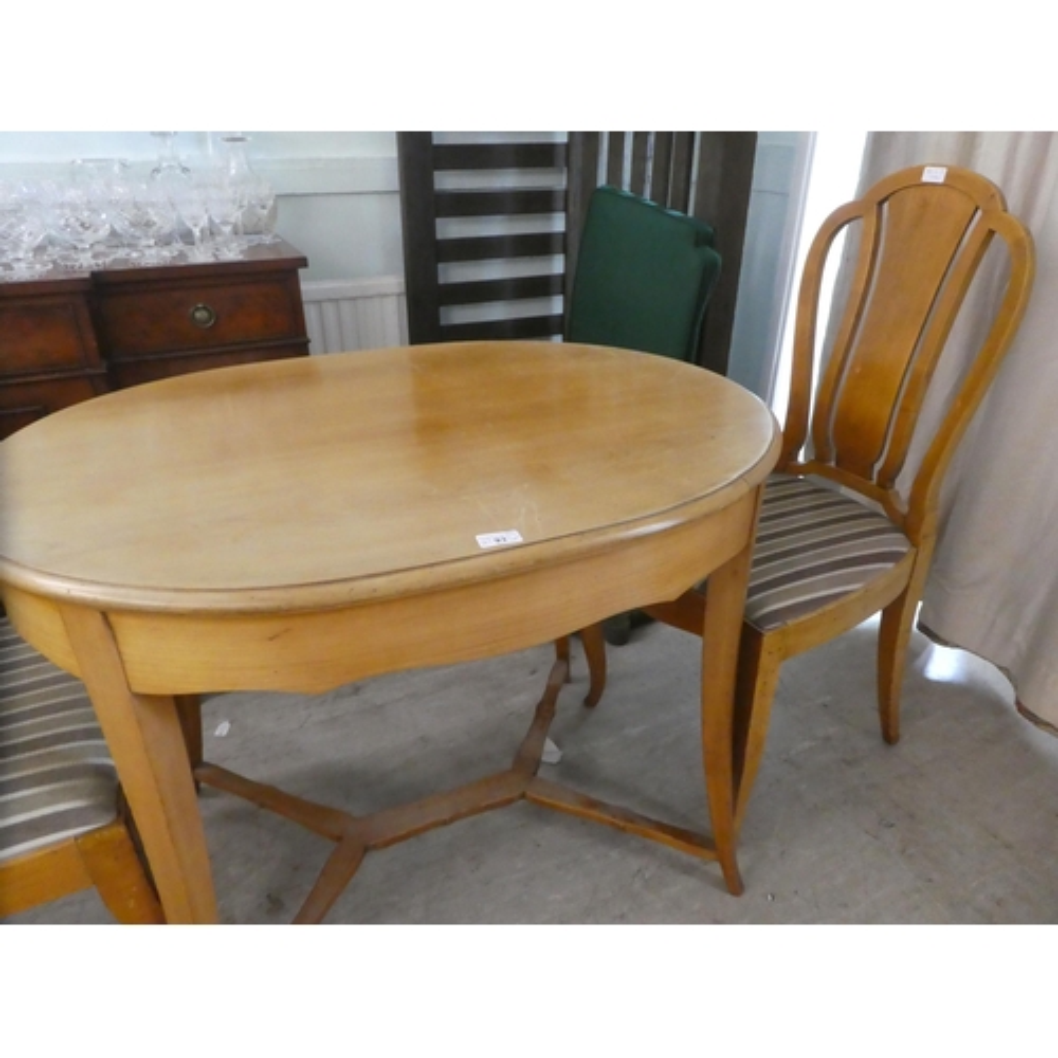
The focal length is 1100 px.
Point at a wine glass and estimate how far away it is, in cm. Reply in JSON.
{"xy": [225, 214], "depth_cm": 206.8}
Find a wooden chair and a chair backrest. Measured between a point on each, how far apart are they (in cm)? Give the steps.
Wooden chair: pixel (870, 432), depth ≈ 185.9 cm
Chair backrest: pixel (898, 331), depth ≈ 180.3 cm
Difference across the image ≈ 16.4 cm
Depth difference = 185.9 - 180.3 = 5.6 cm
Total distance = √(difference across the image² + depth difference²) = √(16.4² + 5.6²) = 17.3 cm
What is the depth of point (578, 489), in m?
1.33
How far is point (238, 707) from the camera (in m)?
2.08
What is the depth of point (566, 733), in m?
2.02
